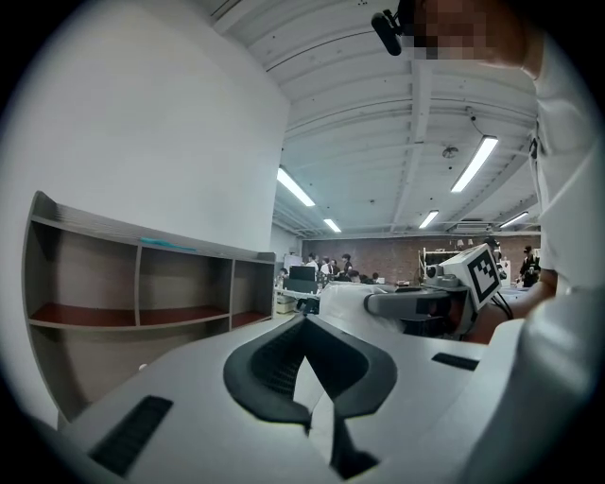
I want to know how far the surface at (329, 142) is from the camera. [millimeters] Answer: Approx. 1758 mm
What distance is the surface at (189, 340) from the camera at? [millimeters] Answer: Approx. 409 mm
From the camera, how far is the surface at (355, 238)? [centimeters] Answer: Approx. 485.4 cm
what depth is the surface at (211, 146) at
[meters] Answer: Approx. 0.530 m
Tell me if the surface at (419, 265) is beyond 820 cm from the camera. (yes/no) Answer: No
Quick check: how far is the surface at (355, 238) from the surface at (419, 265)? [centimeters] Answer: Approx. 253.1 cm
